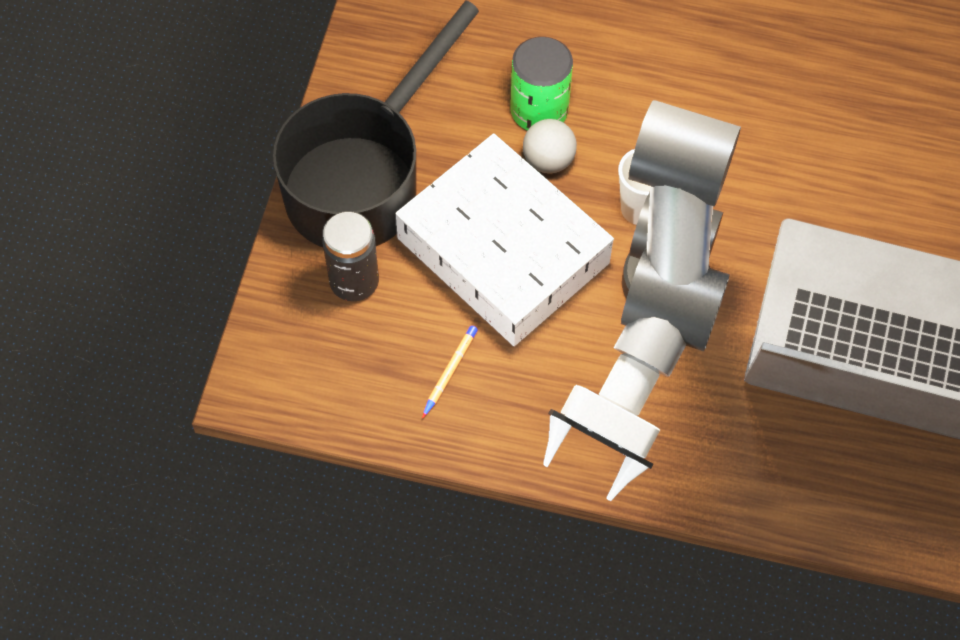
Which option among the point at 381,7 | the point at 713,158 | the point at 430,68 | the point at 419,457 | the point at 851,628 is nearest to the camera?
the point at 713,158

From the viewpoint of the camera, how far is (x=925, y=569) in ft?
5.842

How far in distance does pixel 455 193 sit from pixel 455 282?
107mm

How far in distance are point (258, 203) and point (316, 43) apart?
38.3 centimetres

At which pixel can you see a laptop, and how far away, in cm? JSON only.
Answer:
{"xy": [861, 326], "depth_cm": 190.0}

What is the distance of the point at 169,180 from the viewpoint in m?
3.072

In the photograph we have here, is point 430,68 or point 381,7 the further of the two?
point 381,7

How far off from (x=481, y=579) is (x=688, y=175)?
4.495 ft

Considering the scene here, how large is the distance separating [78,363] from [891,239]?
1.550 m

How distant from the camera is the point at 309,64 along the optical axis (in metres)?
3.194

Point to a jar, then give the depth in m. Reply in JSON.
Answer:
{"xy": [350, 256], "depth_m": 1.826}

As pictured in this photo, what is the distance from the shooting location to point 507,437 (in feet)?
6.066

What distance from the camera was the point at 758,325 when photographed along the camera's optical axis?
1.902 meters

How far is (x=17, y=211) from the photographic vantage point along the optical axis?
119.68 inches

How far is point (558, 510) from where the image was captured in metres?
1.828

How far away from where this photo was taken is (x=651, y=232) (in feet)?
5.058

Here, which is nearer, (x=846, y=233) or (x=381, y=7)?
(x=846, y=233)

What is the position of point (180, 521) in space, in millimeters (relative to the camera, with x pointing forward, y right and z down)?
(2765, -515, 347)

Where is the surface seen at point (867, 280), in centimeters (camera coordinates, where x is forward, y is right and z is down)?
(192.9, 46.5, -4.7)
